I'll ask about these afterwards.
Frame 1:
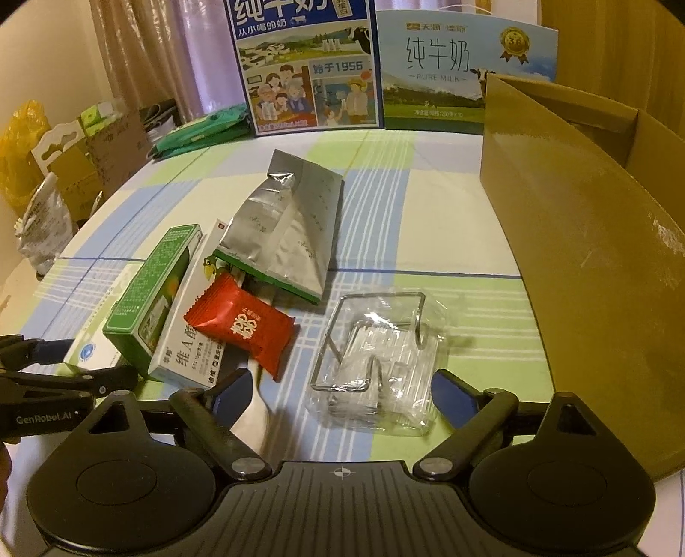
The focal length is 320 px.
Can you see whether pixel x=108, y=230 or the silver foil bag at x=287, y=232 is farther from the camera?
pixel x=108, y=230
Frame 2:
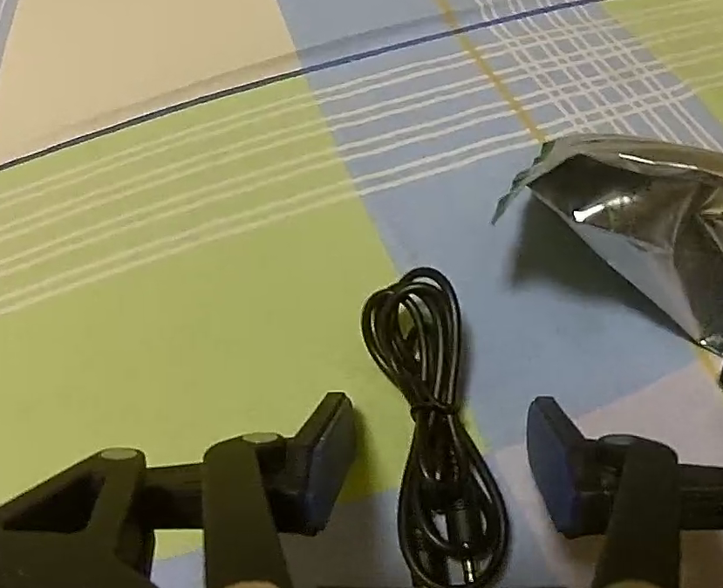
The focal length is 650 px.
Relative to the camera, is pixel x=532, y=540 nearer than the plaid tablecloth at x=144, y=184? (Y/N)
Y
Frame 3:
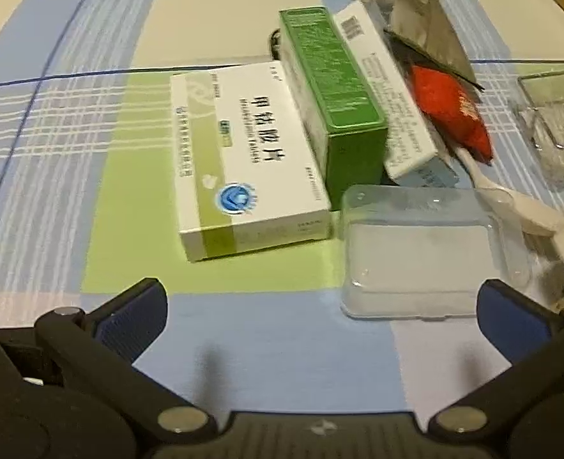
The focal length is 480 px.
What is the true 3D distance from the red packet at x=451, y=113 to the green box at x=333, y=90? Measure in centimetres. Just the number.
7.1
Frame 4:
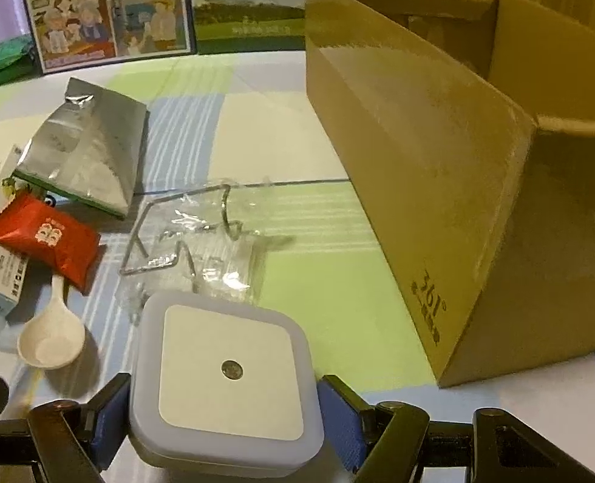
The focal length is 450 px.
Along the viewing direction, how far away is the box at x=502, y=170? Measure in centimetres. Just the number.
13.6
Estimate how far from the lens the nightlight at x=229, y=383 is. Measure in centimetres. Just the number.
12.0
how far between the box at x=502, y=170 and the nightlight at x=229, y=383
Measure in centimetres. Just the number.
10.7
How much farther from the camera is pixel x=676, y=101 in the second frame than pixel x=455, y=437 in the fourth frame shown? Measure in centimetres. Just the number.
14.8
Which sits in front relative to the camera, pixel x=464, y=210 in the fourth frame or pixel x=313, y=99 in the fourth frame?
pixel x=464, y=210 in the fourth frame
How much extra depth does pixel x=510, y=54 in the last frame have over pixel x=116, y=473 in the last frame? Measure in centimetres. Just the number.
25.2
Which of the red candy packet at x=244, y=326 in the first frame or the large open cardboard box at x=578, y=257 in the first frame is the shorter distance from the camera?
large open cardboard box
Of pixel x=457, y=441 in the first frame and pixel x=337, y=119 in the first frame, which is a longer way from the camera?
pixel x=337, y=119 in the first frame
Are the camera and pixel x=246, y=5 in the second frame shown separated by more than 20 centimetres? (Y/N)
Y
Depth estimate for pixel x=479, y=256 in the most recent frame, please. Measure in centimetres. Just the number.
15.7
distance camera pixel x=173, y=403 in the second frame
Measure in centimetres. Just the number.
18.3
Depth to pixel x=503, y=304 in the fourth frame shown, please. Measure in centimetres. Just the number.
16.1
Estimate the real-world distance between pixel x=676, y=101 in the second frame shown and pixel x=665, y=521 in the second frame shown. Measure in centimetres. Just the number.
21.1
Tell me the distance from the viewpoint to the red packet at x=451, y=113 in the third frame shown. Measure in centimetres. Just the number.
24.2
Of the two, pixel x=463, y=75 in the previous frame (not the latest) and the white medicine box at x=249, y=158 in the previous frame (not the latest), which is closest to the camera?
white medicine box at x=249, y=158 in the previous frame (not the latest)
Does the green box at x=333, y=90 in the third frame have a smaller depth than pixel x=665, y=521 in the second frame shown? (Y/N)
N
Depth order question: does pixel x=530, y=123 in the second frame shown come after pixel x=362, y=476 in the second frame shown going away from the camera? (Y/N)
Y
